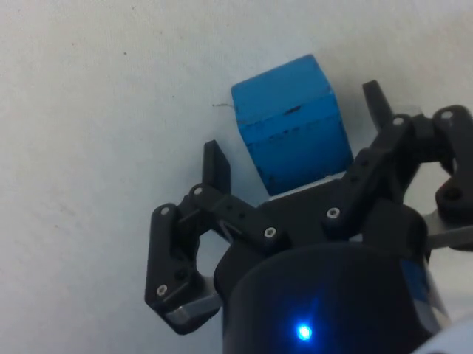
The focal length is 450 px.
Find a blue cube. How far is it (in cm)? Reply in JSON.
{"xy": [291, 129], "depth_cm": 22.3}
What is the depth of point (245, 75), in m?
0.257
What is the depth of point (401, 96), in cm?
27.4
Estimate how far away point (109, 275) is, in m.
0.345
